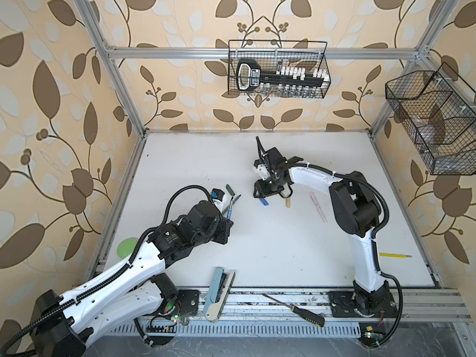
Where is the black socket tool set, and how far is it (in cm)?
(250, 76), 84.8 cm
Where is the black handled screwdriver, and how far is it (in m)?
(318, 320), 0.702 m
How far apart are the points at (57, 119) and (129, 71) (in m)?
0.396
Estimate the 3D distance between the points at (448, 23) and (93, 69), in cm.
124.5
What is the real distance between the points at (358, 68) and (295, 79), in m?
0.345
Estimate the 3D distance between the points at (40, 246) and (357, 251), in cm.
83.7
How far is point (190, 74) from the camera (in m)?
1.021
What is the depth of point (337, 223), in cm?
60.6
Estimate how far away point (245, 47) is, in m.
0.931
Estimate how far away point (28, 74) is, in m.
0.639
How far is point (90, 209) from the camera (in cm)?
88.3
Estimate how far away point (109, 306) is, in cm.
46.3
